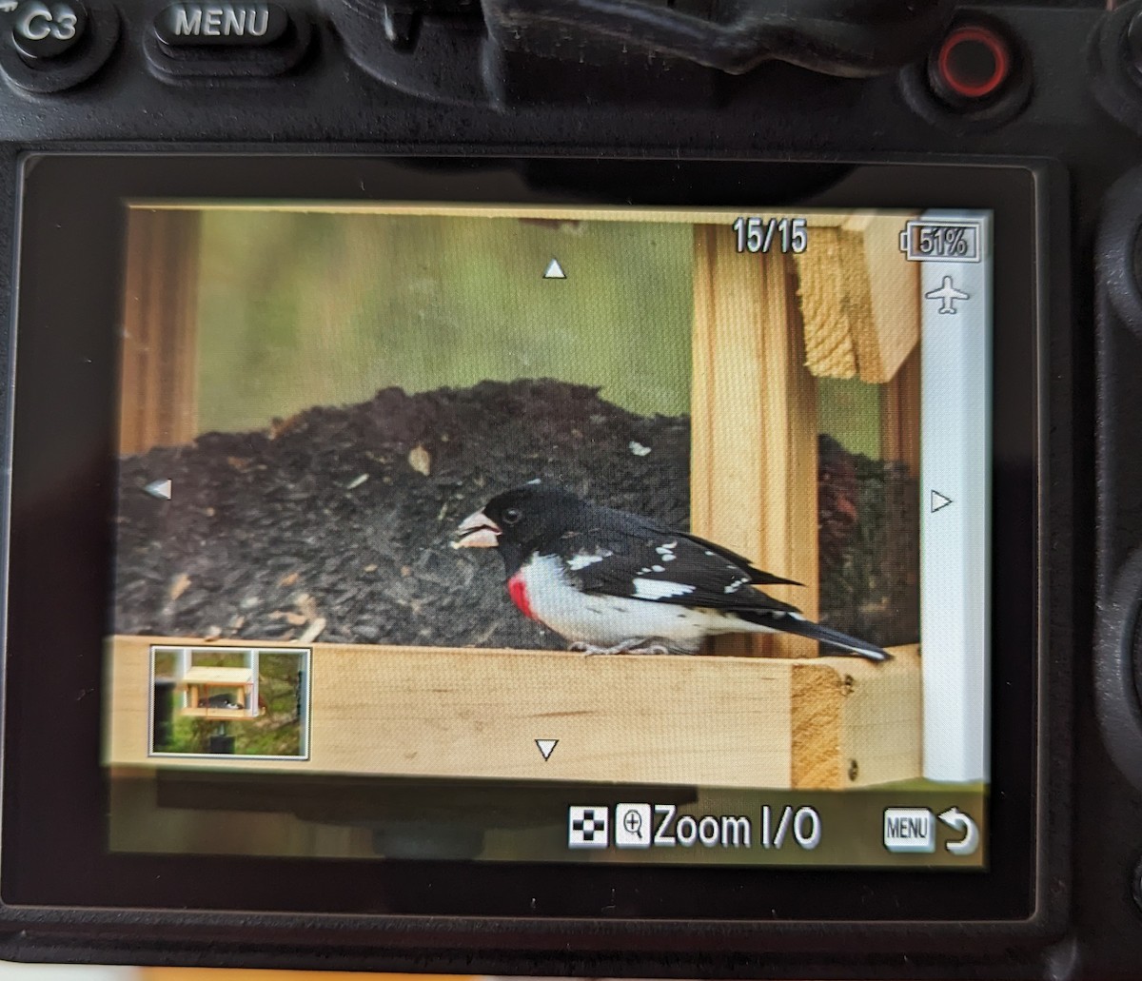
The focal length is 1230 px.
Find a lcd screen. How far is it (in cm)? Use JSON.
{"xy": [555, 535], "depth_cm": 8.7}
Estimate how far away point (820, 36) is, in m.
0.077
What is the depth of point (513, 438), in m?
0.087
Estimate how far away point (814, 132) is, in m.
0.087
